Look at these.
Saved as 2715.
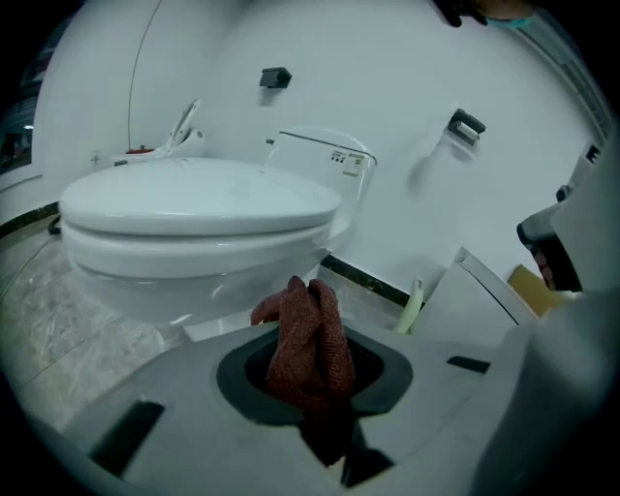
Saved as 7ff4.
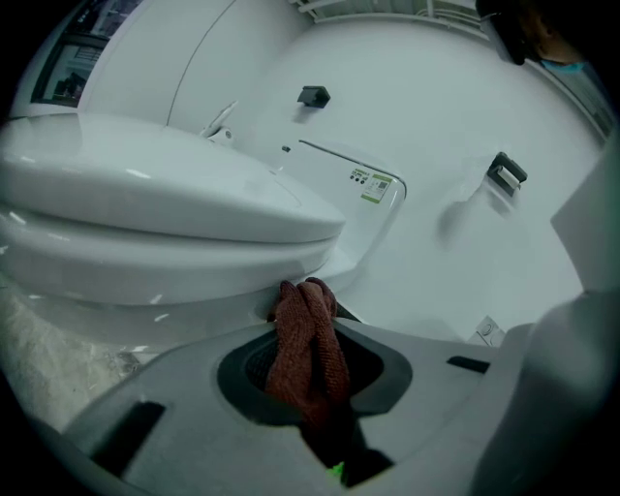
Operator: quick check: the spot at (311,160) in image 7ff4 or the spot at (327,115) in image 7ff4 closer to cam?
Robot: the spot at (311,160) in image 7ff4
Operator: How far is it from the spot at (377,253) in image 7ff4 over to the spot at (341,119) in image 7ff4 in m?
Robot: roughly 0.777 m
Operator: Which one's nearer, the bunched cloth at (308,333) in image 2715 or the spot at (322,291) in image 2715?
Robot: the bunched cloth at (308,333) in image 2715
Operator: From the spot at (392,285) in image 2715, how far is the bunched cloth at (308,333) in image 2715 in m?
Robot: roughly 0.928 m
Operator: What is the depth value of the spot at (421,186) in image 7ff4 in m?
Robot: roughly 0.525 m
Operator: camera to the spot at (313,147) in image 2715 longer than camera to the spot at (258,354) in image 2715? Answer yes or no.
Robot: yes
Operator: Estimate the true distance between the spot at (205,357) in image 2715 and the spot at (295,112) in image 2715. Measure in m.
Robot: roughly 1.079 m
